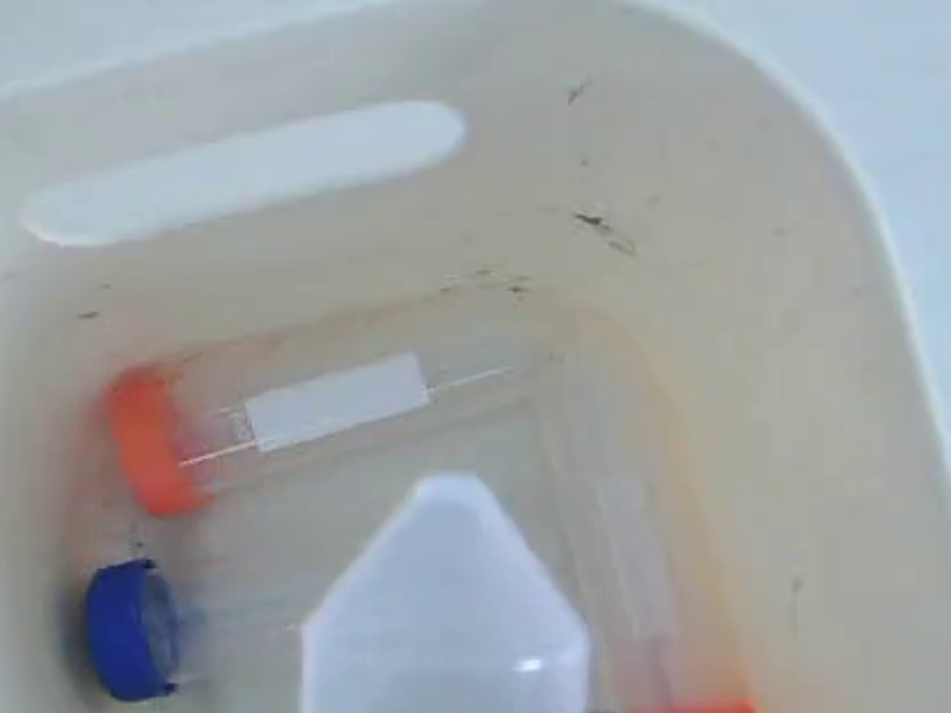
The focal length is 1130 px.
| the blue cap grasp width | 0.022 metres |
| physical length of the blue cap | 0.033 metres |
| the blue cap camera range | 0.266 metres |
